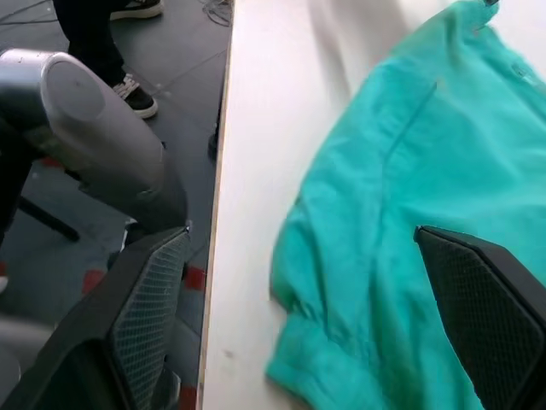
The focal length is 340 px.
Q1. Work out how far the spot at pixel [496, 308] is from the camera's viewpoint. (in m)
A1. Looks like 0.066 metres.

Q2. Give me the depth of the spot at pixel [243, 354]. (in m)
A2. Around 0.130 metres.

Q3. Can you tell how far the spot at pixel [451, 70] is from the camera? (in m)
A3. The camera is 0.224 metres from the spot at pixel [451, 70].

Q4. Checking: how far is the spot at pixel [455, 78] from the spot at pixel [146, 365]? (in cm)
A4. It's about 24.3 centimetres.

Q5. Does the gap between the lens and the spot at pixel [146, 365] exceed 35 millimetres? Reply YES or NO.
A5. YES.

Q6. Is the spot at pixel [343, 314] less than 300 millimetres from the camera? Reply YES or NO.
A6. YES.

